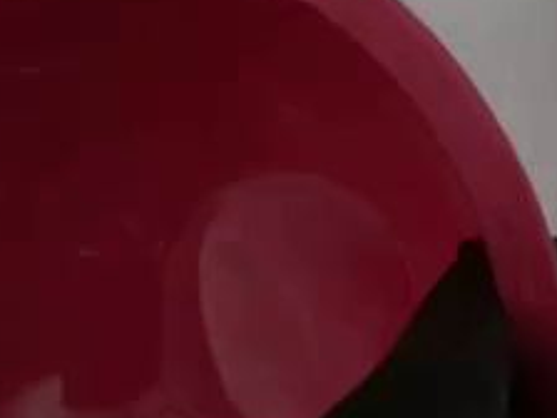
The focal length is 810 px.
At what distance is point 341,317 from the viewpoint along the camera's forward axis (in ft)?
0.456

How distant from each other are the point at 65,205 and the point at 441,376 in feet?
0.318

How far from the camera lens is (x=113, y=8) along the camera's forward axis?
125mm

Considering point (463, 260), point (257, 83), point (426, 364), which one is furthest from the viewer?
point (257, 83)

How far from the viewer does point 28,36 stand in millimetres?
131

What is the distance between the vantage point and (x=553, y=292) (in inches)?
3.23

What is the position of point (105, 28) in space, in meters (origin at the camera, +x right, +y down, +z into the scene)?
(-0.026, -0.028, 0.129)

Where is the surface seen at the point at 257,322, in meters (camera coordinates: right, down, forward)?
(-0.003, 0.019, 0.146)

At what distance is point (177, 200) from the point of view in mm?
150

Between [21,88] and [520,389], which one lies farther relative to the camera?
[21,88]

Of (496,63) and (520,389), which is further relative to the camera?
(496,63)

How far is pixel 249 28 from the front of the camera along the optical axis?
4.86 inches

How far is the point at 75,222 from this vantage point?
0.496 feet

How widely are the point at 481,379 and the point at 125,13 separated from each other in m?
0.083

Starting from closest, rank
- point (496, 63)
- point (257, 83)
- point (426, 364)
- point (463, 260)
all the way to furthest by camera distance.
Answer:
point (426, 364) → point (463, 260) → point (257, 83) → point (496, 63)

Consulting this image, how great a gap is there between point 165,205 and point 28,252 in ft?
0.078

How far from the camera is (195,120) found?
0.141 m

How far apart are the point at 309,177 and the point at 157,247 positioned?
31 mm

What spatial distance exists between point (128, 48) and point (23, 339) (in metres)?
0.055

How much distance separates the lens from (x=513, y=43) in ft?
0.987

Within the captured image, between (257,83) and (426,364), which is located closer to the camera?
(426,364)

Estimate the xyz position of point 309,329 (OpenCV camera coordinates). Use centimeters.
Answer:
(0.6, 2.0, 14.2)
